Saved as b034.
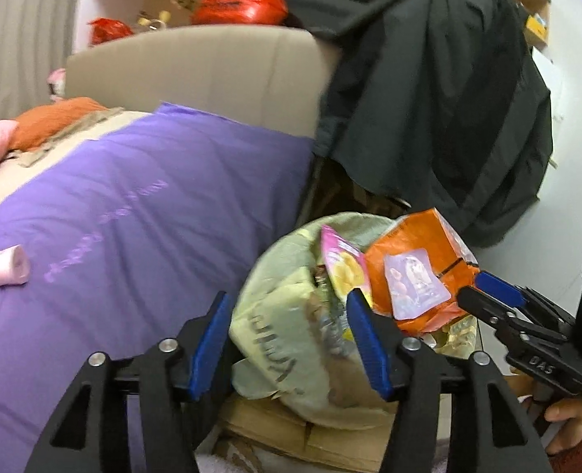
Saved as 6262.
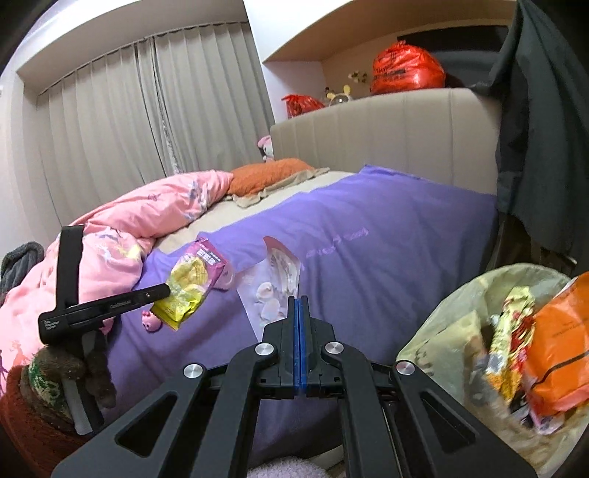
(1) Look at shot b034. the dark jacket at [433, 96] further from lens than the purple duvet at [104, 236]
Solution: yep
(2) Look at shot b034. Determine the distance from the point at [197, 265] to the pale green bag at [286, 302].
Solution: 5.2 inches
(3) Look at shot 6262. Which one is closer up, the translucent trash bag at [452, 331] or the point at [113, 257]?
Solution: the translucent trash bag at [452, 331]
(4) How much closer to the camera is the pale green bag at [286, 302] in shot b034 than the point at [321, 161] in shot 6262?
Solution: 37.8 inches
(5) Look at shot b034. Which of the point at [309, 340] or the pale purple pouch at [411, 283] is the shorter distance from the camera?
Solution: the point at [309, 340]
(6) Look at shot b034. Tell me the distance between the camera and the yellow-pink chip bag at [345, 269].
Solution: 9.5 inches
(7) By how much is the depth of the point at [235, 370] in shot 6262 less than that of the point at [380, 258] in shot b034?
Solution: 7.8 inches
